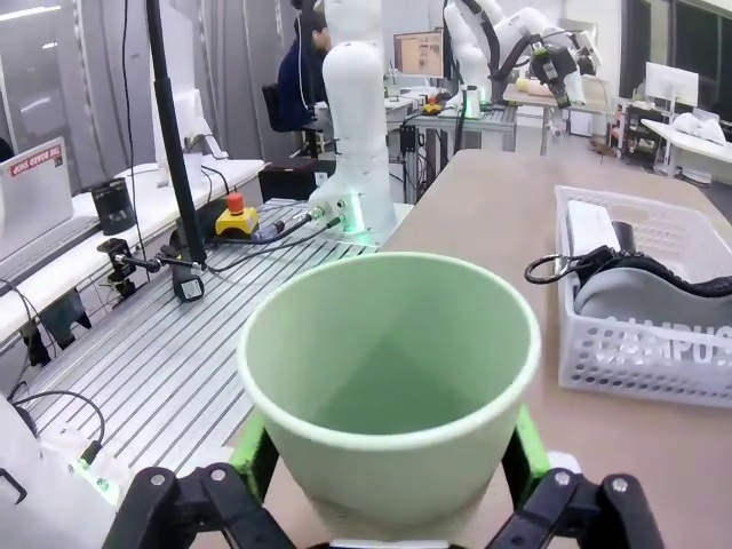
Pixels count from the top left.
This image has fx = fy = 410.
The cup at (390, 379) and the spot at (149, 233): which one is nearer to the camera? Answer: the cup at (390, 379)
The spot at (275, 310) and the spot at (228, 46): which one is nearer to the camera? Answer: the spot at (275, 310)
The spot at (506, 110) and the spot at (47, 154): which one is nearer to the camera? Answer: the spot at (47, 154)
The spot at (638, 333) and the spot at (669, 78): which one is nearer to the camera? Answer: the spot at (638, 333)
